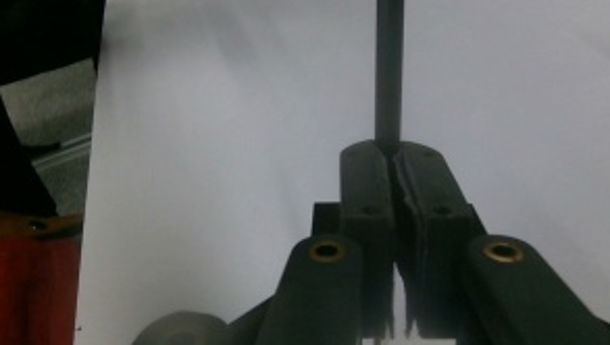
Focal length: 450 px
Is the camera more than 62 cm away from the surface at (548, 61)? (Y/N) N.
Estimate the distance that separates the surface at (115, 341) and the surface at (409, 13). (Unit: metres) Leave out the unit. 0.278
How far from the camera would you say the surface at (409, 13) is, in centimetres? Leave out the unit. 32.8
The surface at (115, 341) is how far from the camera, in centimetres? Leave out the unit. 20.9
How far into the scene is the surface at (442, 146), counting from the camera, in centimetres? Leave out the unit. 23.9
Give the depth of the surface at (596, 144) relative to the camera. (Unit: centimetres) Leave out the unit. 21.7
